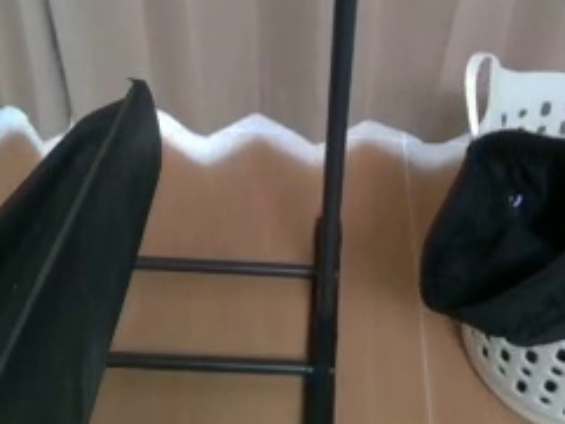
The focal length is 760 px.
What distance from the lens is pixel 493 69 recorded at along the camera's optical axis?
2.934ft

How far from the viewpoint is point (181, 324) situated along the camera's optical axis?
1.090m

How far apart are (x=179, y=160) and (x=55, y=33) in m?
0.285

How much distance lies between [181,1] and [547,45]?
0.586m

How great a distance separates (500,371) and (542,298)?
28.9cm

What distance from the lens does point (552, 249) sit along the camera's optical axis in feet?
2.391

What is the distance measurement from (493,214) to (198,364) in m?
0.459

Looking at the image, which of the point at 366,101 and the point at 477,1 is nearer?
the point at 477,1

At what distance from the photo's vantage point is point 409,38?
48.65 inches

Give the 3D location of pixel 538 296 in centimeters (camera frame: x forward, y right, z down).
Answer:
(68.3, 23.4, 7.7)

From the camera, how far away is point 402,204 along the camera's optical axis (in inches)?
49.63

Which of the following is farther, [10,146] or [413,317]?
[10,146]

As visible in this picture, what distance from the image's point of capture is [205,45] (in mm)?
1222

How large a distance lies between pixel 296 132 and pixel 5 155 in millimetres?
485

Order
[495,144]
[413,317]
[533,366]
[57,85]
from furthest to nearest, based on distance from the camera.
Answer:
[57,85] > [413,317] > [533,366] > [495,144]

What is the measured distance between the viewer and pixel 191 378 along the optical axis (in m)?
1.029

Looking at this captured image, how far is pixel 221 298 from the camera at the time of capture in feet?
3.673

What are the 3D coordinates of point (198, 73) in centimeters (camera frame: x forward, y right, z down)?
(124.8, -13.3, -22.5)

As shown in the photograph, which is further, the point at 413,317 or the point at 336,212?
the point at 413,317

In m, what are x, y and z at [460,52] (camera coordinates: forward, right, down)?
(1.216, 0.293, -0.262)

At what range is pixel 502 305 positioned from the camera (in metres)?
0.691

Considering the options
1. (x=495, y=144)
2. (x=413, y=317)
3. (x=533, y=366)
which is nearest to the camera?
(x=495, y=144)

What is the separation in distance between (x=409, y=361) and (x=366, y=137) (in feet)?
1.587
